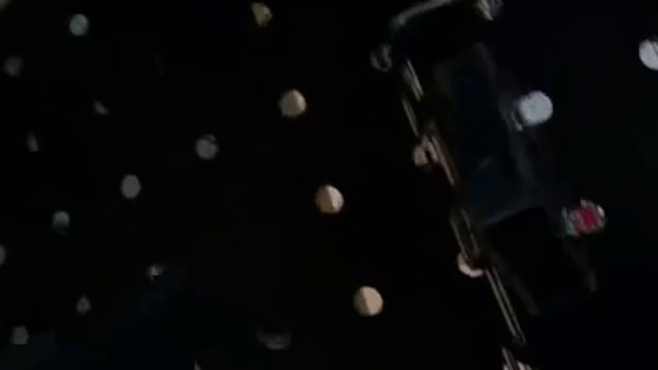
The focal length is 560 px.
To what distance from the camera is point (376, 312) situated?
0.532ft

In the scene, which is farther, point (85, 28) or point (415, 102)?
point (85, 28)

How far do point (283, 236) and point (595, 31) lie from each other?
0.10 m

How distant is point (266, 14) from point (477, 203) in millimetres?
89

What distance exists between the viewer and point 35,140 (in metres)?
0.21

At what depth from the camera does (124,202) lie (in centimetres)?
19.4

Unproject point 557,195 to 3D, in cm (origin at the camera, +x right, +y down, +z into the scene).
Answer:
(6.1, 0.3, 14.7)

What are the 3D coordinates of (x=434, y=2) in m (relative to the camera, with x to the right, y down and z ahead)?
(0.031, -0.052, 0.160)

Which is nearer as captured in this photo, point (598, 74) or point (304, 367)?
point (598, 74)

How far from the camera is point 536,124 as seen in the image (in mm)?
150

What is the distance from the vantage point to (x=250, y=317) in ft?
0.58

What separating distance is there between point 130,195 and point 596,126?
14.8 cm

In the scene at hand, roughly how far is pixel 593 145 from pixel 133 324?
121mm

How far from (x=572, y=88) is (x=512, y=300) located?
5.9 cm

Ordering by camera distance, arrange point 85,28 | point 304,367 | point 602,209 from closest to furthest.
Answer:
point 602,209
point 304,367
point 85,28

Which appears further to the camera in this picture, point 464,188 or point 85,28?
point 85,28

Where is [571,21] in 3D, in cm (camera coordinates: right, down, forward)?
(6.5, -4.4, 14.9)

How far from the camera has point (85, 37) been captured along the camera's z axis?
202 millimetres

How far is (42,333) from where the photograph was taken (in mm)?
204

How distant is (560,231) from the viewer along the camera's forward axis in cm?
14.6

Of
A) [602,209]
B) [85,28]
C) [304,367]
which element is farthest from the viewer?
[85,28]

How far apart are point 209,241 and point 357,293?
5.2cm

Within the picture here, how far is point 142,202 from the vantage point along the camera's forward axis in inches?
7.54
